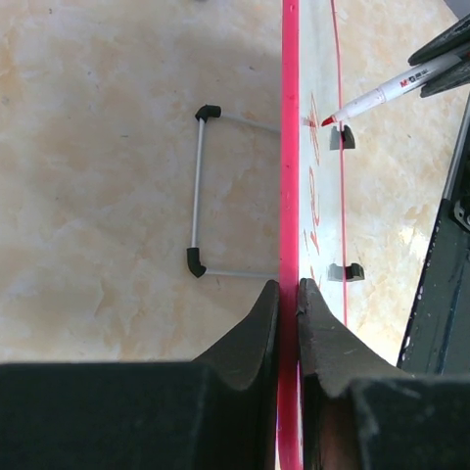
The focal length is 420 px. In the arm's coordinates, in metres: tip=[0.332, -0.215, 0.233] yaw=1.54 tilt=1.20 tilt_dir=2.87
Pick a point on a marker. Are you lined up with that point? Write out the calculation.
Marker: pixel (406, 82)
Going straight down, the gripper lands at: (146, 322)
Gap right in the image ≈ 0.073 m
Gap up in the image ≈ 0.112 m
Image right, in the arm's axes = (cos(yaw), sin(yaw)) = (cos(1.54), sin(1.54)) = (0.031, 1.000)
Image up, in the arm's axes = (-sin(yaw), cos(yaw)) = (-1.000, 0.031)
Move = gap right × image right + gap up × image up = 0.073 × (0.031, 1.000) + 0.112 × (-1.000, 0.031) = (-0.110, 0.076) m
Goal = tip + move = (0.332, -0.215) + (-0.110, 0.076) = (0.222, -0.139) m
Length of the move = √((-0.110)² + 0.076²) = 0.134 m
Lined up (within 0.02 m)? 0.134 ≥ 0.02, so no
